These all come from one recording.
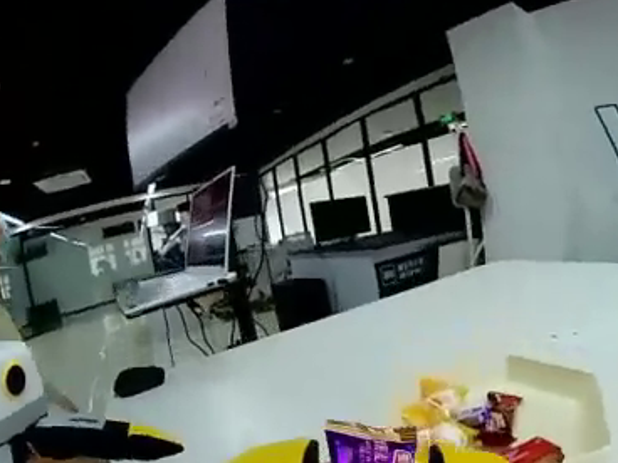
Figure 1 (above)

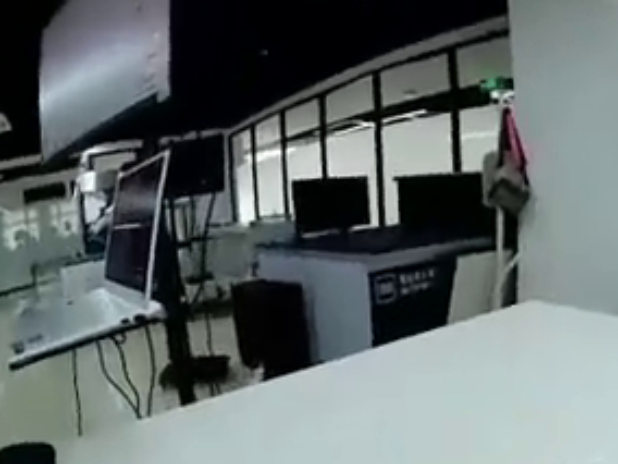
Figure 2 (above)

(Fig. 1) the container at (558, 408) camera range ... 0.24m
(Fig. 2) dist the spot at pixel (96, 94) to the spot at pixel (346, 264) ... 1.76m
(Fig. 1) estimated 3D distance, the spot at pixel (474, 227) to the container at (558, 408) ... 2.67m
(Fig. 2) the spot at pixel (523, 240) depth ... 2.58m
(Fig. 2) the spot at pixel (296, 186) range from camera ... 2.95m
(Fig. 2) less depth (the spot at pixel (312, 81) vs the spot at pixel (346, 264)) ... the spot at pixel (346, 264)
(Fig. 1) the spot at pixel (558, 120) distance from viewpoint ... 2.07m
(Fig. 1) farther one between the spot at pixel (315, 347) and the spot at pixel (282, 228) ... the spot at pixel (282, 228)
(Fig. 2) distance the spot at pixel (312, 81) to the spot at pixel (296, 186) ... 2.45m
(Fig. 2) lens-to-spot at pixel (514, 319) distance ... 0.91m
